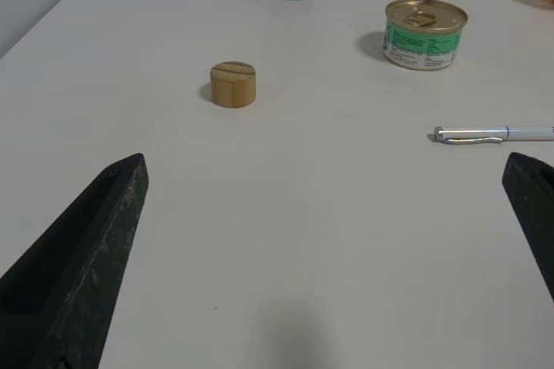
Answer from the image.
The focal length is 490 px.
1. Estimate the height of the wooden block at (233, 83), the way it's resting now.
Around 0.9 inches.
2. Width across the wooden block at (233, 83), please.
Around 1.2 inches.
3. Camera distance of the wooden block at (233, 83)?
Around 13.1 inches.
